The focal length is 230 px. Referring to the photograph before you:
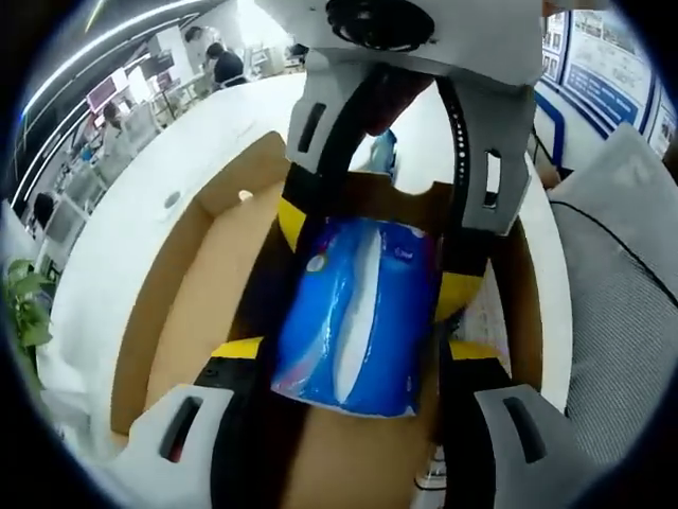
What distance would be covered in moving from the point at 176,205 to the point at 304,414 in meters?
0.350

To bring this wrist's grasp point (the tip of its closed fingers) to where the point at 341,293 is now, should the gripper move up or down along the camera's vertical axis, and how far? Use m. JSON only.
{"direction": "up", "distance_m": 0.024}

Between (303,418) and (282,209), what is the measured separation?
148 millimetres

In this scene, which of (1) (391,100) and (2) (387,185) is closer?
(1) (391,100)

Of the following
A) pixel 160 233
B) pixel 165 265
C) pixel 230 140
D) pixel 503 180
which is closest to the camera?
pixel 503 180

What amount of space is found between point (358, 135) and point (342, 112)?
0.020 m

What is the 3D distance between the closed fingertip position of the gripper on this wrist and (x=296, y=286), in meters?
0.042

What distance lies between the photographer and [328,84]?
7.8 cm

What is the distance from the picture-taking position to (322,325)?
119 mm

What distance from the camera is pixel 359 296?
0.126m

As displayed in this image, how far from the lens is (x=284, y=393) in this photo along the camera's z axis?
10.4 centimetres

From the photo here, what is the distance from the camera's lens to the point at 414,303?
0.413 feet

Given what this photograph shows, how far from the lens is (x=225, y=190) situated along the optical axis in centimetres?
19.2

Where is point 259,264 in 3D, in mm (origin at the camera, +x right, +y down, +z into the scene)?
(-49, 10, 116)

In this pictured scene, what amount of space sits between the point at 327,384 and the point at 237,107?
69.5 cm

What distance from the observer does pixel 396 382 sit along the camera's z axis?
10.5 cm

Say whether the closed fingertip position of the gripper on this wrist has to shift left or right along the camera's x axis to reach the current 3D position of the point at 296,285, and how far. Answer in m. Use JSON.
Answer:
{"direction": "left", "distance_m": 0.031}

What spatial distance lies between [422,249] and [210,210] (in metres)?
0.222

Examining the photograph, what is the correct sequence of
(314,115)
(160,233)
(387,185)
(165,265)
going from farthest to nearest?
(160,233), (165,265), (387,185), (314,115)

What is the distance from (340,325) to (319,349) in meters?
0.018

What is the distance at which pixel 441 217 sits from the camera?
151 millimetres

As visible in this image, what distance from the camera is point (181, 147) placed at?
416 mm

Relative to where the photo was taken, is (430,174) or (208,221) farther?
(430,174)

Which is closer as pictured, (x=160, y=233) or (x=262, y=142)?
(x=262, y=142)

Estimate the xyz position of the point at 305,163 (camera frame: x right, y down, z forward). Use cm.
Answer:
(-2.1, -4.1, 10.5)

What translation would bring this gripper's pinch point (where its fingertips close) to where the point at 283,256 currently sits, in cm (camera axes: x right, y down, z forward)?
(-3.8, -4.4, 1.0)

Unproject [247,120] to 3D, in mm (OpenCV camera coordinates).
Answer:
(-236, -292, 425)
